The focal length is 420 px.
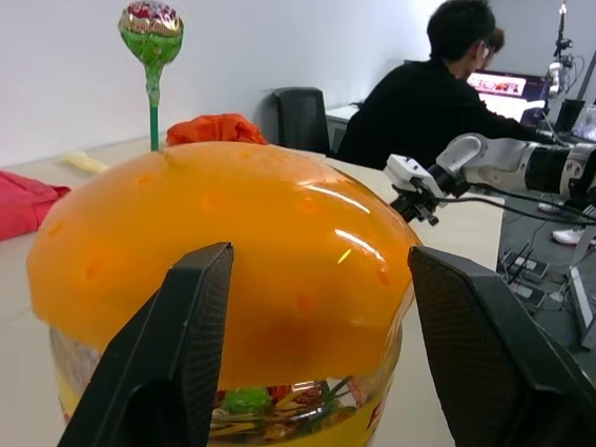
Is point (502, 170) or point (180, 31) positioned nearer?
point (180, 31)

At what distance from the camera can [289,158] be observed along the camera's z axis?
0.156 m

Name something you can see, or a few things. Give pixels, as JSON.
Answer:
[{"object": "person", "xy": [428, 96]}]

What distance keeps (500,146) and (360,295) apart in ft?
1.418

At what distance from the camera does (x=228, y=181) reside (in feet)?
0.410

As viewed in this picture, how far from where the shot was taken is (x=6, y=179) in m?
0.602

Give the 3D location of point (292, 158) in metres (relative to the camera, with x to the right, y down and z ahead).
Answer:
(-0.002, -0.024, 0.156)

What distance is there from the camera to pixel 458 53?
1.110m

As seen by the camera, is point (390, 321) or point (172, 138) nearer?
point (390, 321)

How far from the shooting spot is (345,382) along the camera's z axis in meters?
0.119

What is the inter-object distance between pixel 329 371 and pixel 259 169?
67 mm

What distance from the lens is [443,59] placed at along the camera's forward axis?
3.710ft

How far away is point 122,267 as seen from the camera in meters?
0.106

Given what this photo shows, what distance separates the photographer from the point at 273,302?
4.19 inches

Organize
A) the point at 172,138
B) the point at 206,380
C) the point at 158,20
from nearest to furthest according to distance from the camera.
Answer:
the point at 206,380 → the point at 158,20 → the point at 172,138

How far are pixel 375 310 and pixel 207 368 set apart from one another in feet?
0.197

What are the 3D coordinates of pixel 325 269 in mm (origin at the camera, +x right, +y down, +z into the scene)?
(7, 13, 115)
